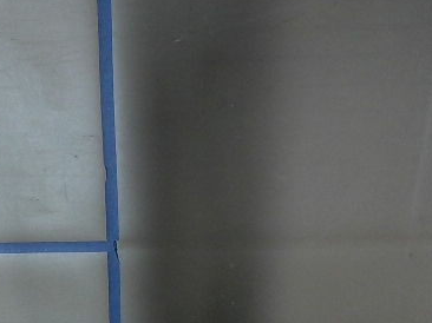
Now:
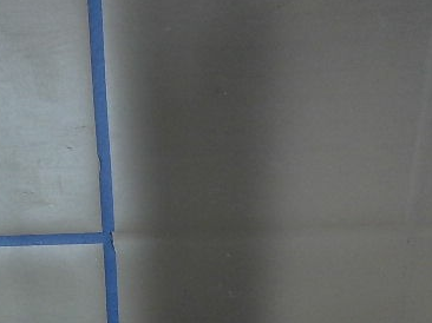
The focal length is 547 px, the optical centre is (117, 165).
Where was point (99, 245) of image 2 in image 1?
[103, 254]
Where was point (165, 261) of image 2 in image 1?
[169, 270]
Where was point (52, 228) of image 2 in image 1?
[56, 235]
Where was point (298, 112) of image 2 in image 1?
[304, 125]
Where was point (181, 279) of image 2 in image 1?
[184, 289]
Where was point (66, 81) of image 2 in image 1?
[74, 90]
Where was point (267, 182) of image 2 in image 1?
[272, 193]
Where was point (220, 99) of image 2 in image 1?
[227, 111]
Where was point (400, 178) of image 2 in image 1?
[404, 192]
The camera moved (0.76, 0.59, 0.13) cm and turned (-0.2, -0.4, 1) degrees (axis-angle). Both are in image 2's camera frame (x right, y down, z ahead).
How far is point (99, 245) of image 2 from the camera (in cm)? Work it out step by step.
In image 1: (103, 254)
Lens distortion: small
Corrected for the turn = (103, 254) rotated by (0.2, 0.4, -1) degrees = (108, 252)
Parallax in x = 108 - 99 = 9 px, too small to triangulate
Depth by eye ≈ 44.7 cm
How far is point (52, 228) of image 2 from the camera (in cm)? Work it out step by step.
In image 1: (56, 235)
Lens distortion: small
Corrected for the turn = (56, 235) rotated by (0.2, 0.4, -1) degrees = (61, 234)
Parallax in x = 61 - 52 = 9 px, too small to triangulate
Depth by eye ≈ 44.4 cm
